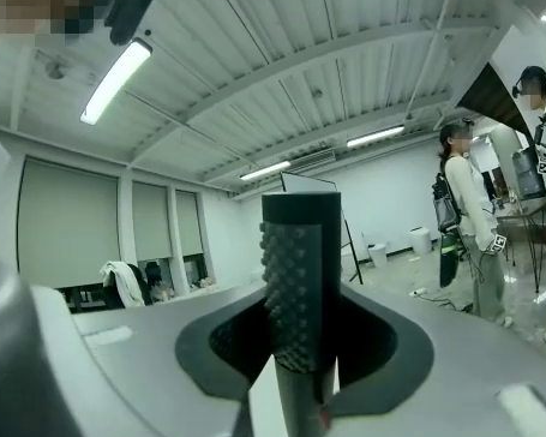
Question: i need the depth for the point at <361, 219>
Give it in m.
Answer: 4.027 m.

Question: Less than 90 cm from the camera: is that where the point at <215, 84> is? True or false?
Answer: False.

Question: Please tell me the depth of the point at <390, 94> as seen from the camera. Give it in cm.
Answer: 213.5 cm.

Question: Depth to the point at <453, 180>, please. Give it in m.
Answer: 0.814 m.

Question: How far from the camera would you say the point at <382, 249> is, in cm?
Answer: 342.8 cm.

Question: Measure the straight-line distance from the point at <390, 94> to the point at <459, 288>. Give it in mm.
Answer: 3022 mm.

